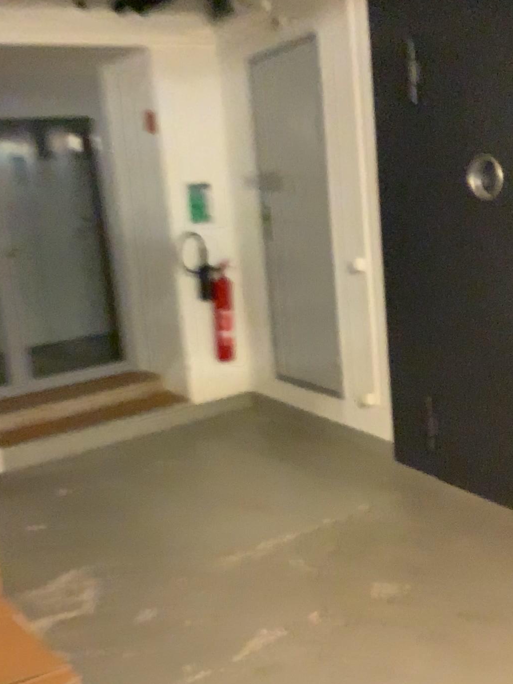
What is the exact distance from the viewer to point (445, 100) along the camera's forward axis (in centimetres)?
383

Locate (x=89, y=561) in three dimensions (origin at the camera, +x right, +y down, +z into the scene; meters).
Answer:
(-0.76, 1.00, 3.62)

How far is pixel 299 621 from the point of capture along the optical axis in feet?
9.79

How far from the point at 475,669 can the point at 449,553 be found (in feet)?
2.81

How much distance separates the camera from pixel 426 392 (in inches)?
170

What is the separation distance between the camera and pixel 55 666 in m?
1.65

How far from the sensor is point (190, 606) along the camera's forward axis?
10.3ft

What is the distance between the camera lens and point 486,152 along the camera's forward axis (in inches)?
143

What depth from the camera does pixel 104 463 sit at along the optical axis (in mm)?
4946

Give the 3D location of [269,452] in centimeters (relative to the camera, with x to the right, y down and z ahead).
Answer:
(8, 68, 493)

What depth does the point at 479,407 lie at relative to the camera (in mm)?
3967

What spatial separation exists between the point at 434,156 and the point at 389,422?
61.1 inches

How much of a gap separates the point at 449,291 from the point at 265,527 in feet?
4.86

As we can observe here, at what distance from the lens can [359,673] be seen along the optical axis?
2628 mm

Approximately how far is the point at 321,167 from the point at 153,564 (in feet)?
8.45

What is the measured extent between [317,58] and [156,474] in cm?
262

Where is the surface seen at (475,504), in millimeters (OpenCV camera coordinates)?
(1071, 798, 3948)
